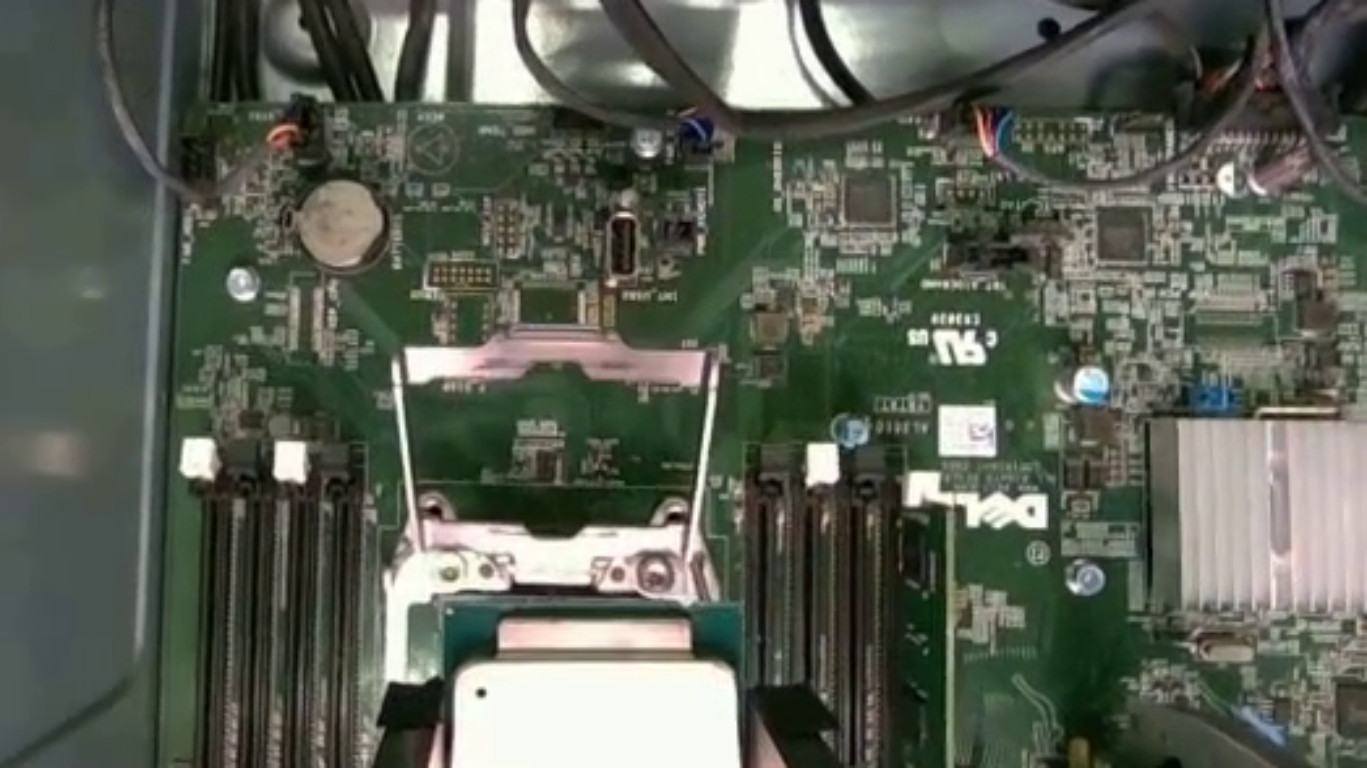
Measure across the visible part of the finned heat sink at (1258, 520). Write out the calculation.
Actual span ≈ 4.1 cm
Edges: (1258, 421), (1258, 609)
Span in the image = 609 - 421 = 188 px
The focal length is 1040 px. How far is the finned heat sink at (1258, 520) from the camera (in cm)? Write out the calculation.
Distance = focal length · actual span / span in the image = 1040 · 4.1 / 188 = 22.7 cm
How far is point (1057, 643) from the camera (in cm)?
23.2
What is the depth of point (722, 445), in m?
0.24
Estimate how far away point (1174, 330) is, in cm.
23.6
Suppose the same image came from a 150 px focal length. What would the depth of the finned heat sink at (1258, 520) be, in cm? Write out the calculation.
Distance = focal length · actual span / span in the image = 150 · 4.1 / 188 = 3.3 cm
